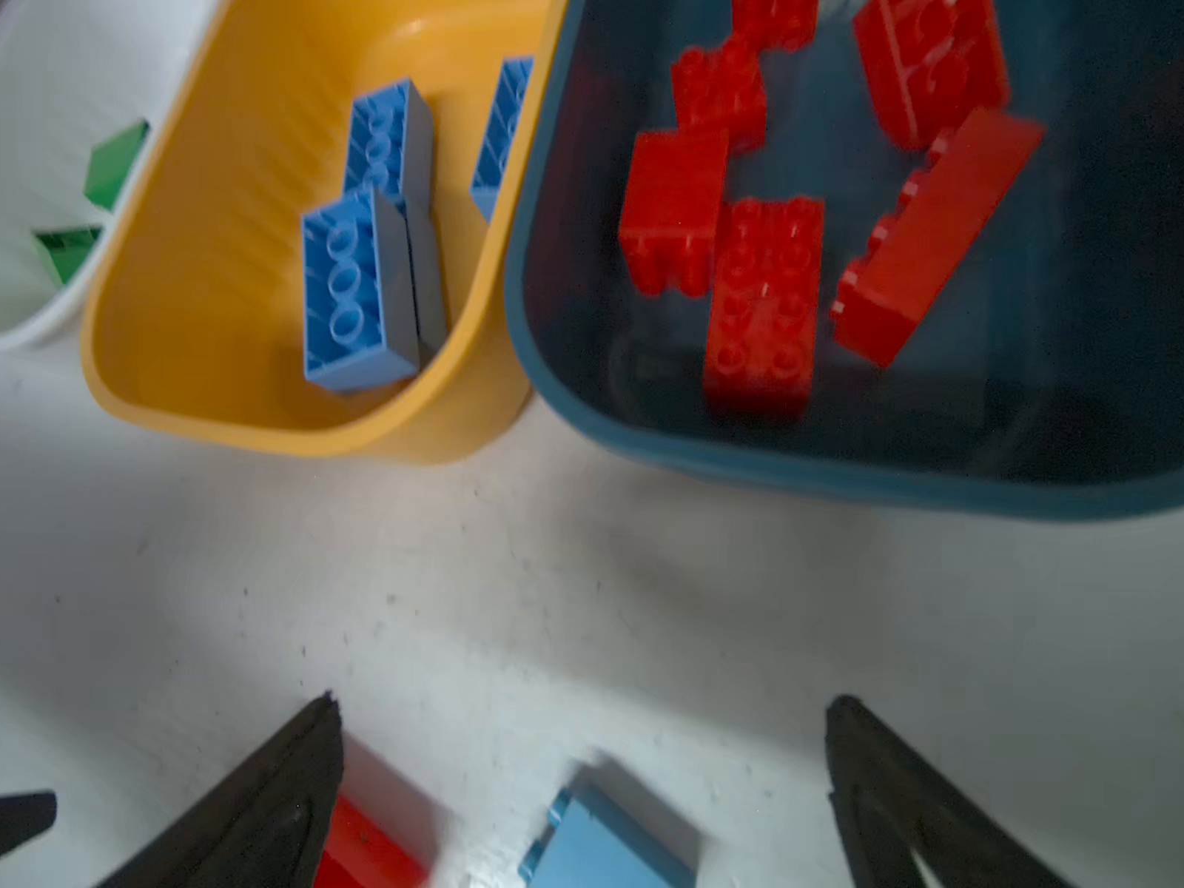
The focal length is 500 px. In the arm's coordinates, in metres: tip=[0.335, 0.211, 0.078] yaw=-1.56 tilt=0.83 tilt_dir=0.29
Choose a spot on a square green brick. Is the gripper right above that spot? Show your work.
Square green brick: pixel (115, 155)
Going straight down, the gripper lands at: (644, 676)
Gap right in the image: about -0.262 m
Gap up in the image: about 0.233 m
Image right, in the arm's axes = (cos(yaw), sin(yaw)) = (cos(-1.56), sin(-1.56)) = (0.011, -1.000)
Image up, in the arm's axes = (-sin(yaw), cos(yaw)) = (1.000, 0.011)
Move = gap right * image right + gap up * image up = -0.262 * (0.011, -1.000) + 0.233 * (1.000, 0.011) = (0.230, 0.265) m
Goal = tip + move = (0.335, 0.211) + (0.230, 0.265) = (0.565, 0.476) m
Length of the move = sqrt(0.230^2 + 0.265^2) = 0.351 m
Lined up (within 0.02 m)? 0.351 >= 0.02, so no
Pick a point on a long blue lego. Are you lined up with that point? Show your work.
Long blue lego: pixel (599, 849)
Going straight down, the gripper lands at: (644, 676)
Gap right in the image: about -0.011 m
Gap up in the image: about -0.039 m
Image right, in the arm's axes = (cos(yaw), sin(yaw)) = (cos(-1.56), sin(-1.56)) = (0.011, -1.000)
Image up, in the arm's axes = (-sin(yaw), cos(yaw)) = (1.000, 0.011)
Move = gap right * image right + gap up * image up = -0.011 * (0.011, -1.000) + (-0.039) * (1.000, 0.011) = (-0.039, 0.011) m
Goal = tip + move = (0.335, 0.211) + (-0.039, 0.011) = (0.296, 0.222) m
Length of the move = sqrt((-0.039)^2 + 0.011^2) = 0.041 m
Lined up (within 0.02 m)? 0.041 >= 0.02, so no
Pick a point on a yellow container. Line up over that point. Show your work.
Yellow container: pixel (194, 322)
Going straight down, the gripper lands at: (644, 676)
Gap right in the image: about -0.178 m
Gap up in the image: about 0.128 m
Image right, in the arm's axes = (cos(yaw), sin(yaw)) = (cos(-1.56), sin(-1.56)) = (0.011, -1.000)
Image up, in the arm's axes = (-sin(yaw), cos(yaw)) = (1.000, 0.011)
Move = gap right * image right + gap up * image up = -0.178 * (0.011, -1.000) + 0.128 * (1.000, 0.011) = (0.126, 0.179) m
Goal = tip + move = (0.335, 0.211) + (0.126, 0.179) = (0.461, 0.390) m
Length of the move = sqrt(0.126^2 + 0.179^2) = 0.219 m
Lined up to begin with (within 0.02 m)? 0.219 >= 0.02, so no
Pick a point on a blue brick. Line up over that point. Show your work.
Blue brick: pixel (362, 337)
Going straight down, the gripper lands at: (644, 676)
Gap right in the image: about -0.081 m
Gap up in the image: about 0.100 m
Image right, in the arm's axes = (cos(yaw), sin(yaw)) = (cos(-1.56), sin(-1.56)) = (0.011, -1.000)
Image up, in the arm's axes = (-sin(yaw), cos(yaw)) = (1.000, 0.011)
Move = gap right * image right + gap up * image up = -0.081 * (0.011, -1.000) + 0.100 * (1.000, 0.011) = (0.099, 0.082) m
Goal = tip + move = (0.335, 0.211) + (0.099, 0.082) = (0.434, 0.293) m
Length of the move = sqrt(0.099^2 + 0.082^2) = 0.129 m
Lined up to begin with (within 0.02 m)? 0.129 >= 0.02, so no
